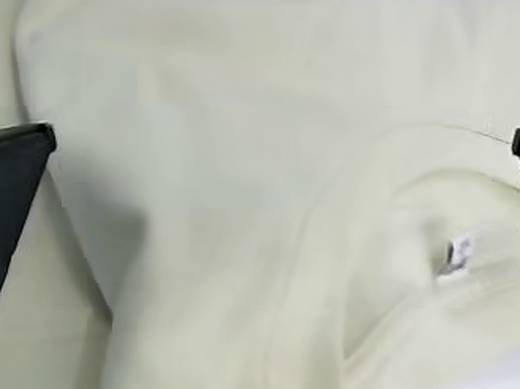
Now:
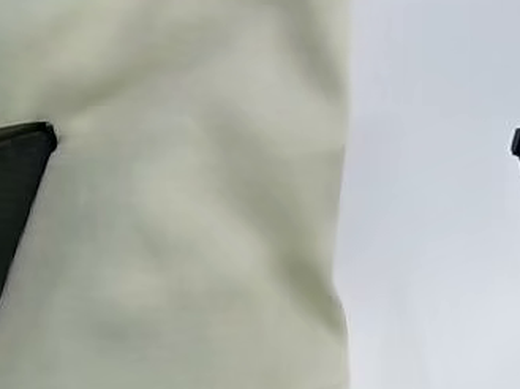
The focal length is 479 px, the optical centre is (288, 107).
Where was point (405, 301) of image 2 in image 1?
out of view
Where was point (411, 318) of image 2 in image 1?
out of view
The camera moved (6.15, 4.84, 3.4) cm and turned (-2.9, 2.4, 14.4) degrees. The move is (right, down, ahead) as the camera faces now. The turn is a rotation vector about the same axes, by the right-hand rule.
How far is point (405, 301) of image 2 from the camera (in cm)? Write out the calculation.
In image 1: out of view, so can't triangulate
Depth ≈ 11.6 cm
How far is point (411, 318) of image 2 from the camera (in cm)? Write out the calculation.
In image 1: out of view, so can't triangulate
Depth ≈ 11.5 cm
